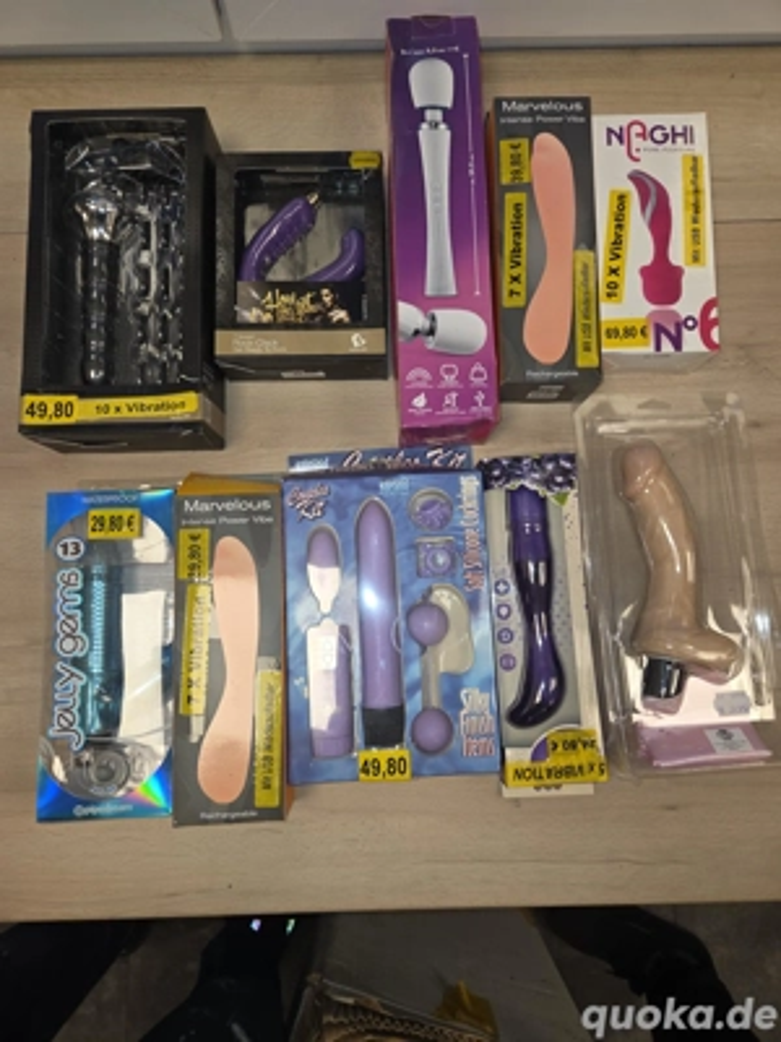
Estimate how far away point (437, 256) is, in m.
0.583
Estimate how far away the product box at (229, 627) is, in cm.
57.6
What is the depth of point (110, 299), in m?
0.574
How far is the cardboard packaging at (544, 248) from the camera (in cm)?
62.1
